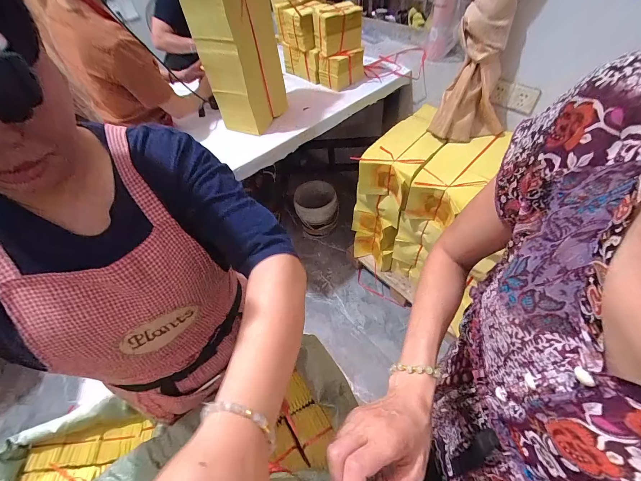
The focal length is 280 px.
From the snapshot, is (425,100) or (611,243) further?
(425,100)

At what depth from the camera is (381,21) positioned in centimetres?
133.2

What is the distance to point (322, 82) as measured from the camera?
126.4cm

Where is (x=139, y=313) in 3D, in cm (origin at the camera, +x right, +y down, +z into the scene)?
(-23.8, 9.6, 37.4)

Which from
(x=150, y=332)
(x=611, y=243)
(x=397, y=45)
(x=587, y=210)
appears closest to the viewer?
(x=611, y=243)

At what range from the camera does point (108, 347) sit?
0.38 metres

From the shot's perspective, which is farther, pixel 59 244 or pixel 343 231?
pixel 343 231

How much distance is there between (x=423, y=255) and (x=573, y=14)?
86.8cm

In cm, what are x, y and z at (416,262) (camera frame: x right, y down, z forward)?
(42.9, 9.9, 127.4)

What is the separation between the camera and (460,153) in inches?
41.53

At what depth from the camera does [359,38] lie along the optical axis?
114.9 cm

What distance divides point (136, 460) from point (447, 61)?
153.0cm

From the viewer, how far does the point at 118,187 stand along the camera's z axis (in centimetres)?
37.5

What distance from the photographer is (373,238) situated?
4.739ft

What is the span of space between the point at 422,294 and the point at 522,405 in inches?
6.63

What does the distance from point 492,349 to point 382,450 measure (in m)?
0.15

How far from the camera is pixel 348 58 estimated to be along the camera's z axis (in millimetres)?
1146

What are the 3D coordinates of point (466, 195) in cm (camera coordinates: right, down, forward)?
(47.5, -14.6, 93.0)

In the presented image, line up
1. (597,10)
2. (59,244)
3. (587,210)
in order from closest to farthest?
(587,210), (59,244), (597,10)

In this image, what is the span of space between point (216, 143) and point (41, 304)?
96.6 centimetres

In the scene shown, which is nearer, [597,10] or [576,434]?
[576,434]

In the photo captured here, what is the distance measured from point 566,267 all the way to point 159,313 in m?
0.45

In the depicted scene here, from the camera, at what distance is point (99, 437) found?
95.1cm
